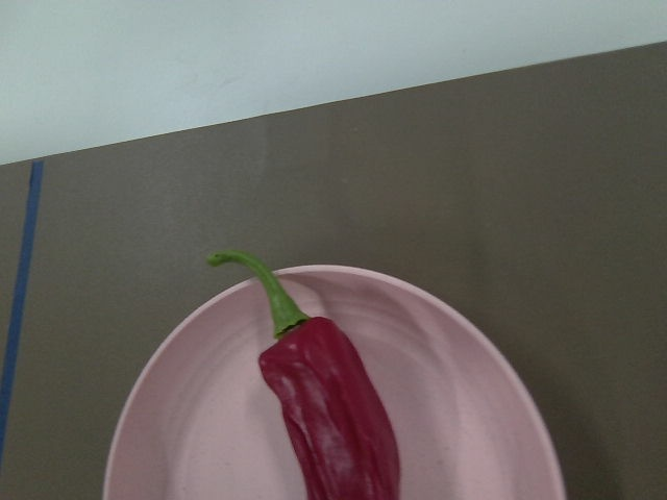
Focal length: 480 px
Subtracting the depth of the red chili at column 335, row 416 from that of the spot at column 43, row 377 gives 116 mm.
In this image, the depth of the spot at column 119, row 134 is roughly 447 mm.
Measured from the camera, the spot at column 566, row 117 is 220 mm away.
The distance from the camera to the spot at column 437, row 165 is 236 mm.
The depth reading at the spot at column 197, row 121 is 420 mm.
